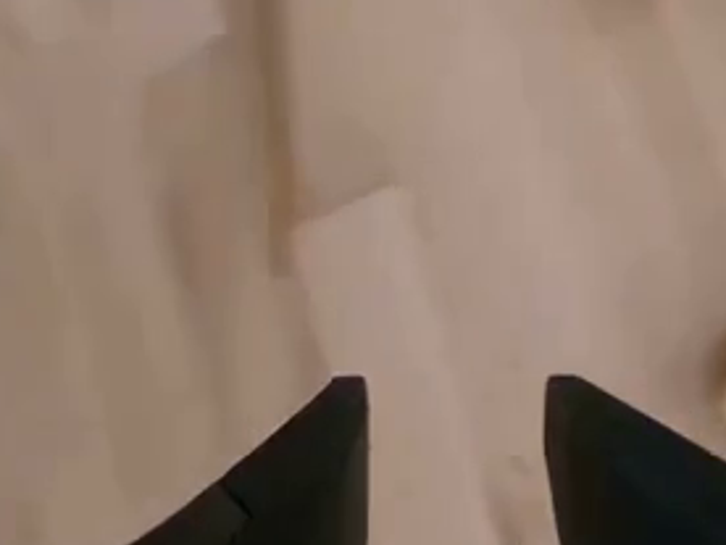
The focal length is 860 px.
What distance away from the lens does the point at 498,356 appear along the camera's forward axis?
0.253 meters

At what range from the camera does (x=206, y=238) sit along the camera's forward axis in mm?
305

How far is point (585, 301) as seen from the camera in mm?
243

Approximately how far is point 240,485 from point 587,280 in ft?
0.610

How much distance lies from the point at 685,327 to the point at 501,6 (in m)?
0.112

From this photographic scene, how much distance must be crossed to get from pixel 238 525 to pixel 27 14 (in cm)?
34.1

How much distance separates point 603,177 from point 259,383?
0.132 meters

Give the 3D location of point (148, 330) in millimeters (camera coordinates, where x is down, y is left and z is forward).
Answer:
(21, 78, 314)

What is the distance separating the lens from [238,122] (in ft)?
0.992

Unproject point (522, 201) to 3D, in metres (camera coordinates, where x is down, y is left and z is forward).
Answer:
(-0.021, -0.048, 0.253)

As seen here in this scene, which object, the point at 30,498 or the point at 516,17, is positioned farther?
the point at 30,498

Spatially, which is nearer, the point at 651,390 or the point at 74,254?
the point at 651,390

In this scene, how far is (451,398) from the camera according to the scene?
0.850 ft

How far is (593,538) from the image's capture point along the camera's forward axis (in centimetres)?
9.0

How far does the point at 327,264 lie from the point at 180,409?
77 mm

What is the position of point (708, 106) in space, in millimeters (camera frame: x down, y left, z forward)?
(-46, -96, 230)

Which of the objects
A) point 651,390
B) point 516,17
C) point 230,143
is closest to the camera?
point 651,390

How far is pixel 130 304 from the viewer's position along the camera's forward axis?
31.8cm

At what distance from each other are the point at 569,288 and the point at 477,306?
0.029m

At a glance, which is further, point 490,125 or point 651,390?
point 490,125

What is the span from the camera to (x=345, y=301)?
27.8 cm

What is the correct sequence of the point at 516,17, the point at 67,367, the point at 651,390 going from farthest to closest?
the point at 67,367 → the point at 516,17 → the point at 651,390

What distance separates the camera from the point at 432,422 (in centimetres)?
26.1
